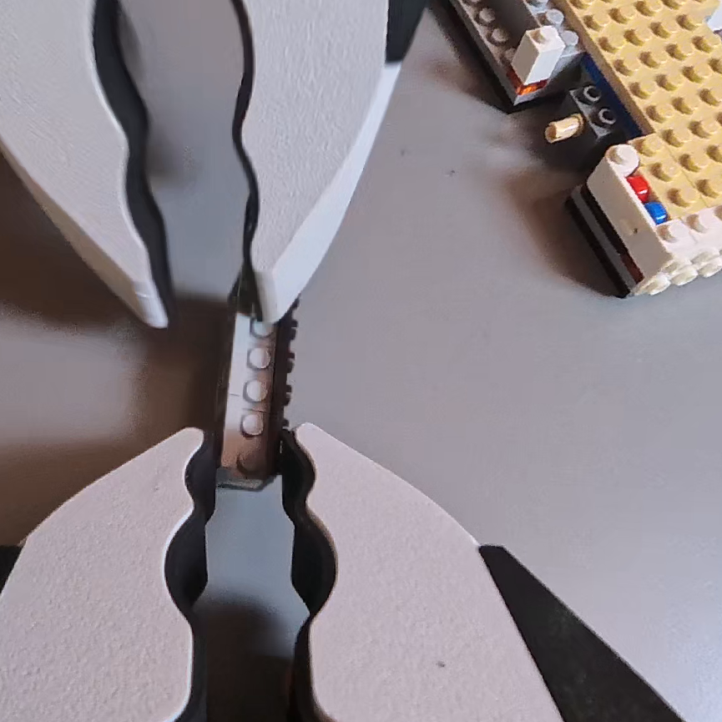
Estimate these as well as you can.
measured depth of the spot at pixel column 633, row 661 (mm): 150
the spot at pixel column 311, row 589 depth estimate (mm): 99
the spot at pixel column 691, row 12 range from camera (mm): 215
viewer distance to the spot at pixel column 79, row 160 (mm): 119
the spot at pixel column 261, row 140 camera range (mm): 121
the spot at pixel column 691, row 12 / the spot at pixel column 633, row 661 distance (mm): 170
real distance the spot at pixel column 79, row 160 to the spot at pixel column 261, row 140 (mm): 32
